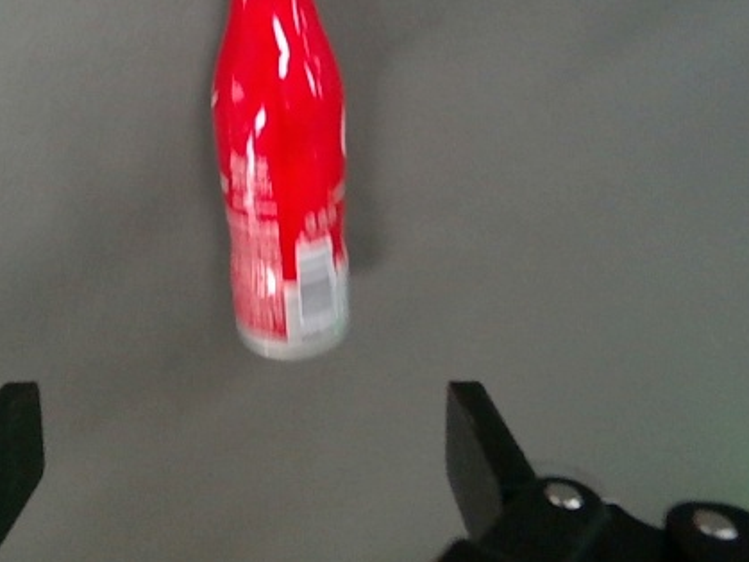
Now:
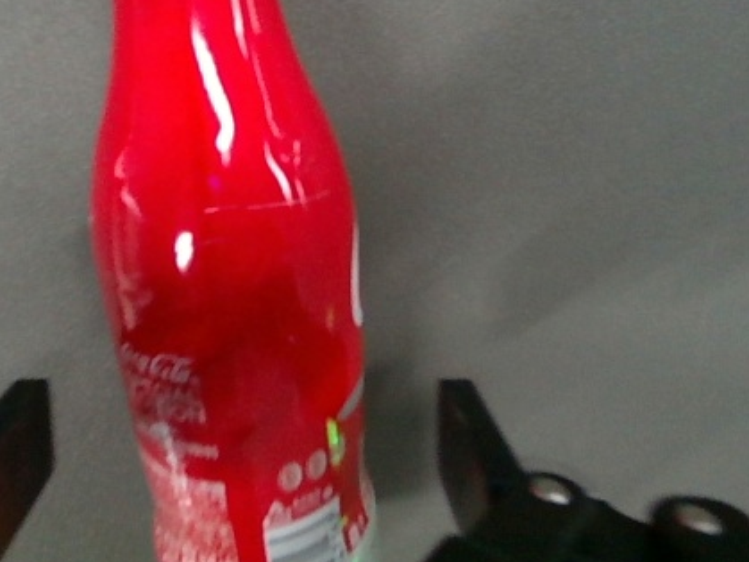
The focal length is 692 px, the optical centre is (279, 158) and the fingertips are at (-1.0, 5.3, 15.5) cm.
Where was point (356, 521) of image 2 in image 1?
[340, 259]
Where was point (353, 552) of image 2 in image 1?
[337, 274]
